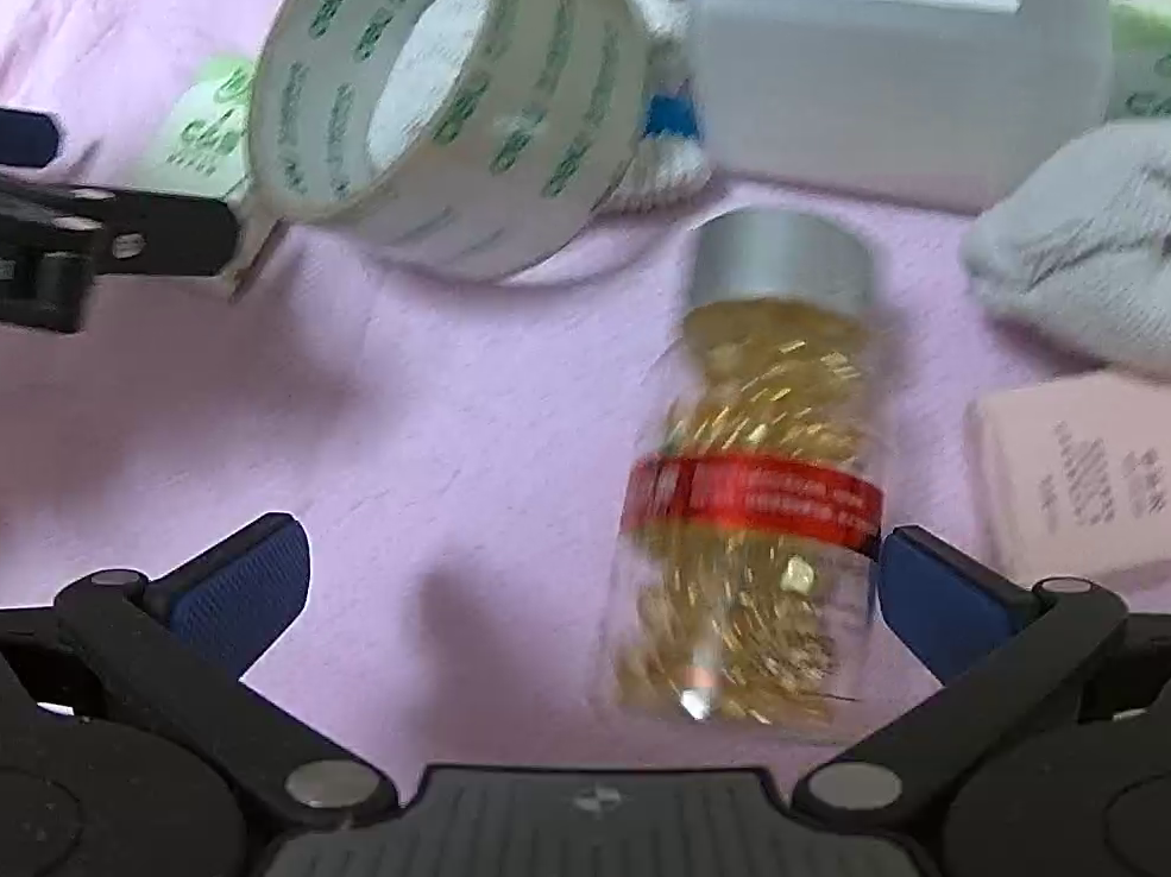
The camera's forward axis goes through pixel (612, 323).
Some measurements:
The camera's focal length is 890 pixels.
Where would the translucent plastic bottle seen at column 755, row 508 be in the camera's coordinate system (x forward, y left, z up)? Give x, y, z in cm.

(13.1, -2.4, -2.8)

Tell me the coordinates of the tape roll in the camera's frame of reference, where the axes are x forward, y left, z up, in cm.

(16.2, 1.2, 3.4)

